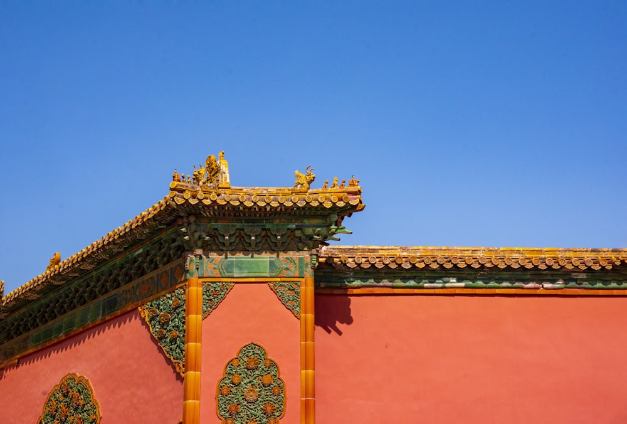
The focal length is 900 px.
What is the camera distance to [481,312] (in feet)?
43.4

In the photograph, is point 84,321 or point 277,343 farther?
point 84,321

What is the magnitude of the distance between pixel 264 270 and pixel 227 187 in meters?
1.20

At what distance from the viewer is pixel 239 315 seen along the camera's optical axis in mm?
11719

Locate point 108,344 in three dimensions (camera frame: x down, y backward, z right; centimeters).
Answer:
(201, -1369, -311)

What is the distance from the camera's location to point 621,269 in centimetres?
1355

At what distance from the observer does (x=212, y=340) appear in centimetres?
1154

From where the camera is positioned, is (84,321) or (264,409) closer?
(264,409)

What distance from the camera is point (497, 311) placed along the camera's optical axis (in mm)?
13266

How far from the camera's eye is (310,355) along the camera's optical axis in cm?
1155

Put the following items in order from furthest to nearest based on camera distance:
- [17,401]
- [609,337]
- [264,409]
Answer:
[17,401] → [609,337] → [264,409]

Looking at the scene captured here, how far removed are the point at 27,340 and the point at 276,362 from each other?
280 inches

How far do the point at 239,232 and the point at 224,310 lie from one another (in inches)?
41.6

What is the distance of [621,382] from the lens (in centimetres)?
1309

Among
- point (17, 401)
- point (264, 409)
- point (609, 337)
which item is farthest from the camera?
point (17, 401)

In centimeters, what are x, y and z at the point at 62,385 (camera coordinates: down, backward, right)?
(286, -1487, -415)

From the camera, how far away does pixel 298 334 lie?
11.7 m

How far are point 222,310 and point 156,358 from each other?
134 cm

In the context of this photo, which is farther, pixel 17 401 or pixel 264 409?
pixel 17 401

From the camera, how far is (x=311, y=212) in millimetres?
11922

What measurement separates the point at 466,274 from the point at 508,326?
3.16 ft

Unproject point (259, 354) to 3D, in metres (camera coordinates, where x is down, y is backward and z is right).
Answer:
(1.83, -11.52, -0.69)

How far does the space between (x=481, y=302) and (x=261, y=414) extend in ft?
12.8
